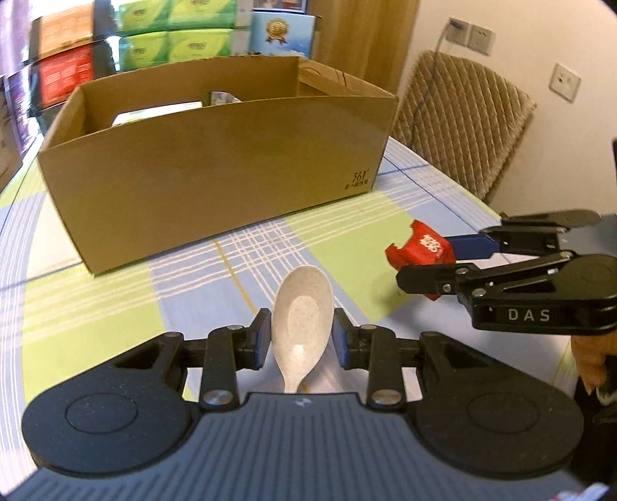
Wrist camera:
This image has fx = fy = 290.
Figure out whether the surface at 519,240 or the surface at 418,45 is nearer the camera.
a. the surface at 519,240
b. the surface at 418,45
a

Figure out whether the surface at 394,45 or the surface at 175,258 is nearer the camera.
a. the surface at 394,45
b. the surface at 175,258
b

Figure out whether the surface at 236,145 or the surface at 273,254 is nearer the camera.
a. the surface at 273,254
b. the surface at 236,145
b

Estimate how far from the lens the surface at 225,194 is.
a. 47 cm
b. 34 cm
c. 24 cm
c

